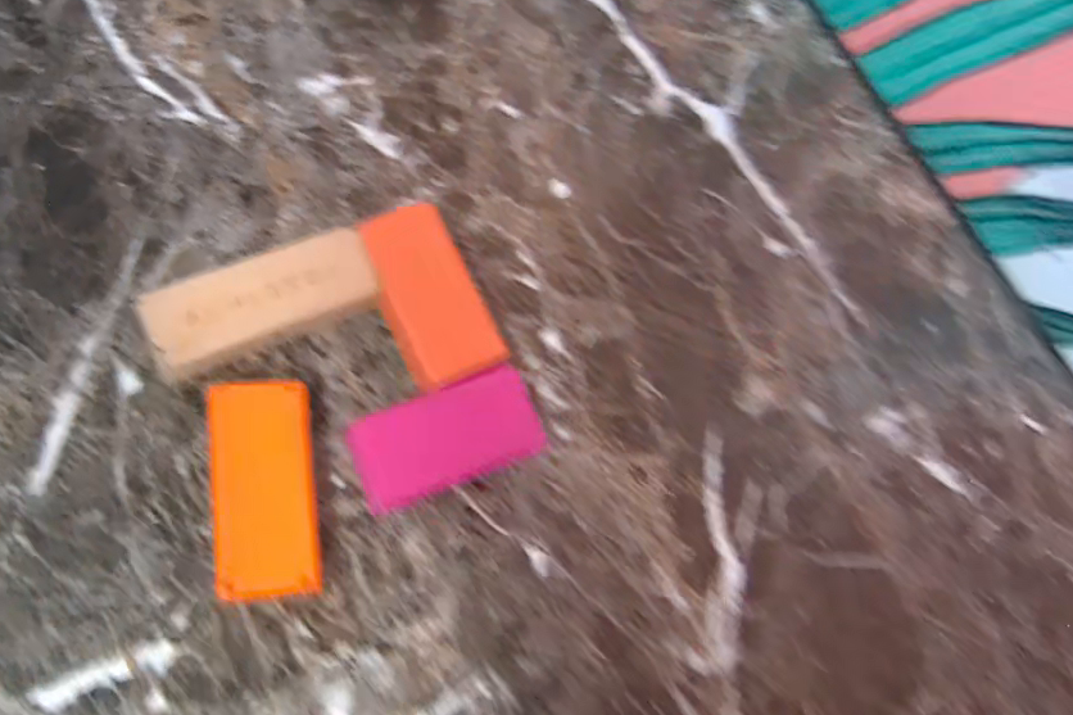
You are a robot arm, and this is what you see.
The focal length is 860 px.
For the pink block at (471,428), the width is 1.1 in.
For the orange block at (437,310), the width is 1.3 in.
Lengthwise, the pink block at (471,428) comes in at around 2.4 in.
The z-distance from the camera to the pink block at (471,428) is 11.0 in.
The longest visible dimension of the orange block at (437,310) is 2.3 in.
